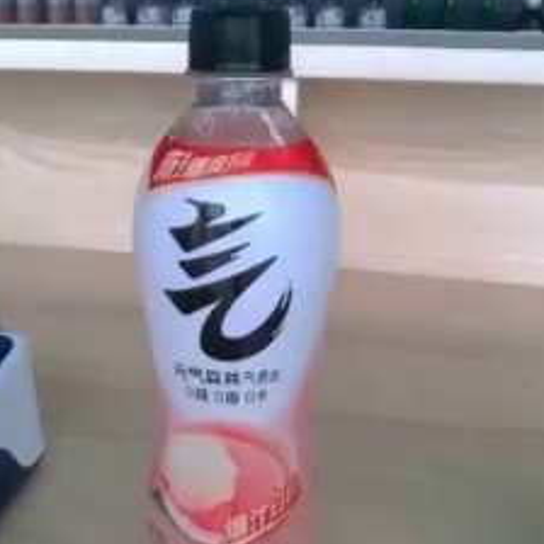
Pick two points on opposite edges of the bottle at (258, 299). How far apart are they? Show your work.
Actual size ≈ 5.6 cm
Edges: (144, 299), (326, 299)
Apparent size = 326 - 144 = 182 px
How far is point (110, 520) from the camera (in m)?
0.352
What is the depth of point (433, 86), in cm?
53.4
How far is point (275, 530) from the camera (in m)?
0.278
